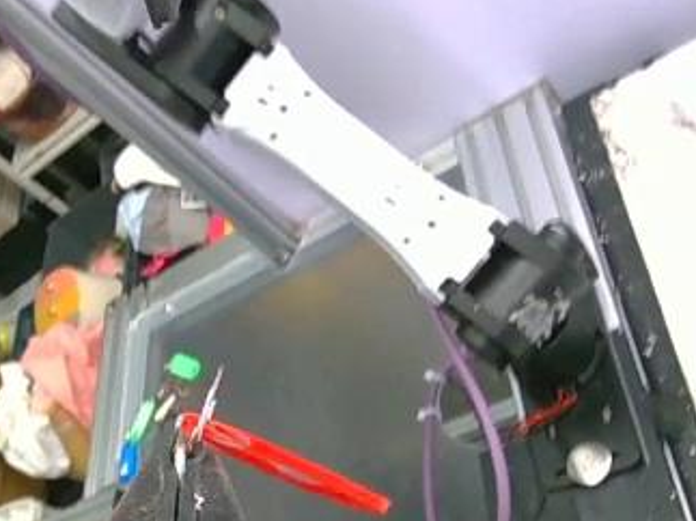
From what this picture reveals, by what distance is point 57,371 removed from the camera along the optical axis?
6.523 ft

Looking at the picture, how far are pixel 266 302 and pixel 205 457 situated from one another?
2.501 ft

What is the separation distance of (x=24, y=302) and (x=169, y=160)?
2033mm

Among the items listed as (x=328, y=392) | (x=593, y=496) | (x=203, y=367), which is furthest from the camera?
(x=203, y=367)

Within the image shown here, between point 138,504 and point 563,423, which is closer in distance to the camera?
point 138,504

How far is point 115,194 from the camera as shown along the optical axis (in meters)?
2.46

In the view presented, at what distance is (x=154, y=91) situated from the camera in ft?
1.79

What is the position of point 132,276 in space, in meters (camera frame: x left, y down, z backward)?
(0.571, 0.041, -2.199)

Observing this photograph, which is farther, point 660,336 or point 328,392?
point 328,392

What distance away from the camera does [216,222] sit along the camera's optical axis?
6.794ft

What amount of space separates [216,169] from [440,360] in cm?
29.7

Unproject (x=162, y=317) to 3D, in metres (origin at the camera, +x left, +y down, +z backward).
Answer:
(0.222, 0.068, -0.996)

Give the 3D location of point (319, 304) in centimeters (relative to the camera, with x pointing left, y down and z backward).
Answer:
(2.9, 4.5, -84.7)

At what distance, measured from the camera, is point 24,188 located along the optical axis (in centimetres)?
261.2

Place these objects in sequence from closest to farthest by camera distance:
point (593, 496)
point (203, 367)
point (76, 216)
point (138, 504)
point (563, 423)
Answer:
point (138, 504)
point (593, 496)
point (563, 423)
point (203, 367)
point (76, 216)

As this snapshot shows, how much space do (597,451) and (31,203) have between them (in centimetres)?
242.1

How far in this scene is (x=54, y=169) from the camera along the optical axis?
103.18 inches

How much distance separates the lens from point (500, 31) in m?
0.79

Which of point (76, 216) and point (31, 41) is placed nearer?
point (31, 41)

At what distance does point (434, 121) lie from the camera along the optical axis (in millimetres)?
857

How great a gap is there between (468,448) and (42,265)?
2.46 m

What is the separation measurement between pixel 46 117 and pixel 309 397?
196.7 cm

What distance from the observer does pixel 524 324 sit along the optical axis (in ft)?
1.77
